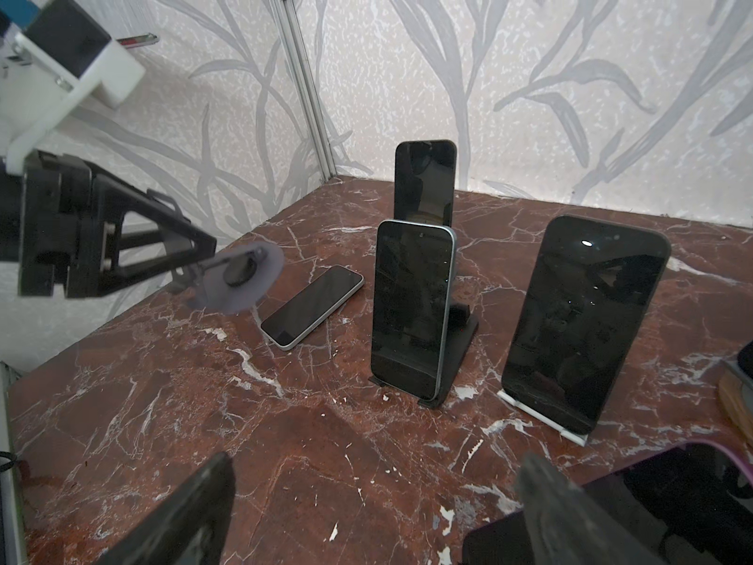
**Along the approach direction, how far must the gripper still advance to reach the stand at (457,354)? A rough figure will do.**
20 cm

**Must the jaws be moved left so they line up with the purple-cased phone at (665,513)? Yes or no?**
No

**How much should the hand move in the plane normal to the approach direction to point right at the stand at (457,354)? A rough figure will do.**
Right 9 cm and down 12 cm

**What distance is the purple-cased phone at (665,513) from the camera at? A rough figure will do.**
12 cm

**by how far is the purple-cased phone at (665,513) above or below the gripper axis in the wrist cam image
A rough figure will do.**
Down 4 cm

